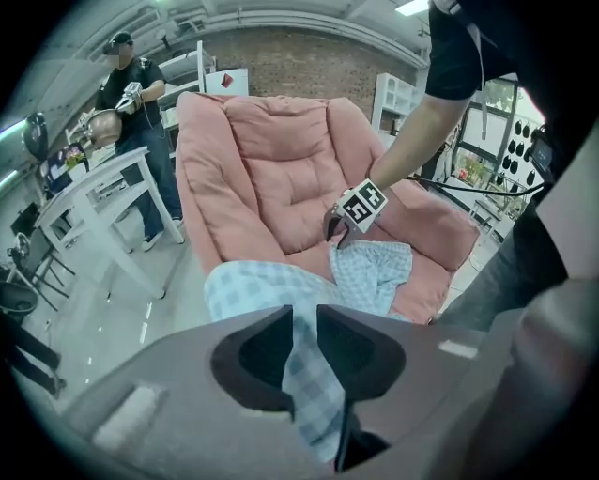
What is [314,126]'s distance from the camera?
419mm

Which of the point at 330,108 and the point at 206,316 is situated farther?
the point at 206,316

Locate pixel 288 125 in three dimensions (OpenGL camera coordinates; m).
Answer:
(-0.036, 0.361, -0.373)

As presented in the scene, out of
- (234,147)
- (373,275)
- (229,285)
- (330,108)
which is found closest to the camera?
(229,285)

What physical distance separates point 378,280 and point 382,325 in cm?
34.7

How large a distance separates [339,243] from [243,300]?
33.8cm

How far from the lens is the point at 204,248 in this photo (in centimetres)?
16.6

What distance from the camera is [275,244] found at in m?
0.254

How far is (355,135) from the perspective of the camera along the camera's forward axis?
43.8 cm

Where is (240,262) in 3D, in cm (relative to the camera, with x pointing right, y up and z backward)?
(-6.5, -2.5, -15.1)

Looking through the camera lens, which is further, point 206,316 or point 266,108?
point 206,316

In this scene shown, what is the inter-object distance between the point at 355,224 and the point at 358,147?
0.334 m

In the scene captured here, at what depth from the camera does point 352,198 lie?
10.73 inches

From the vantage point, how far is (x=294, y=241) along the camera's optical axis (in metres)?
0.416

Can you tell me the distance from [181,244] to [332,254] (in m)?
1.264

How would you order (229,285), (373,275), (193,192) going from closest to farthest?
(229,285) < (193,192) < (373,275)

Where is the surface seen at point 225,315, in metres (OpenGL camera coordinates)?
(-0.073, -0.074, -0.123)

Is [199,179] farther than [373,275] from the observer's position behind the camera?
No

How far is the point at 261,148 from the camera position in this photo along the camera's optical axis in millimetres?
367

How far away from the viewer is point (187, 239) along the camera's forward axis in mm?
1077

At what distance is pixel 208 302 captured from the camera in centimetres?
13.5

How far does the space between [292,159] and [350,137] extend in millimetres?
244

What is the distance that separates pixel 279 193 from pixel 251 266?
0.306m
